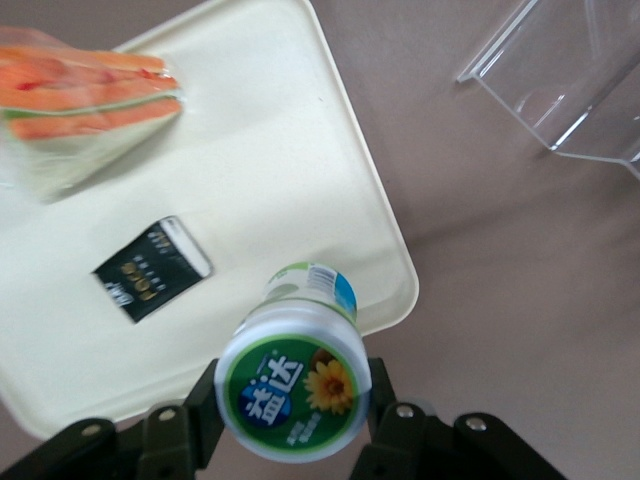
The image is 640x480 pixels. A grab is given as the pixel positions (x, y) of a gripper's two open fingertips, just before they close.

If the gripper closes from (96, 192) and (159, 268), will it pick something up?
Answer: No

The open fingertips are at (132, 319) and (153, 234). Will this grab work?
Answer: No

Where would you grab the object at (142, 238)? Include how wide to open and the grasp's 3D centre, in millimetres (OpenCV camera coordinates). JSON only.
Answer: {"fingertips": [[128, 228], [187, 303]], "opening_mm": 75, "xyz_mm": [-133, 21, 308]}

